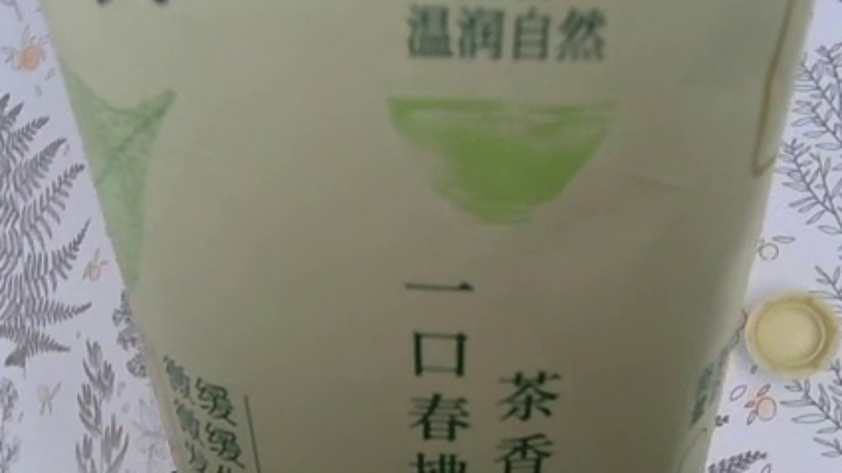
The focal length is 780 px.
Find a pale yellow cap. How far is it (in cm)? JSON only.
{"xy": [791, 329], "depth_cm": 27.5}
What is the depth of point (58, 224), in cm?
40.9
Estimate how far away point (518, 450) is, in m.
0.064
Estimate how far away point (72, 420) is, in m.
0.407
